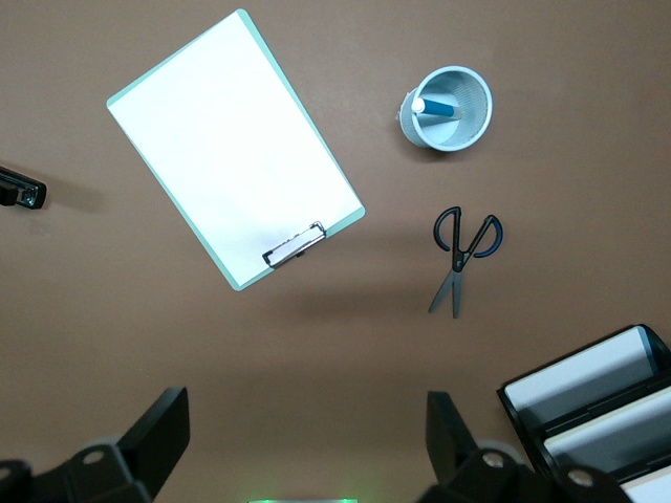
Please report the distance between the fingertips and the blue marker at pixel <438, 109>. Round it.

40 cm from the fingertips.

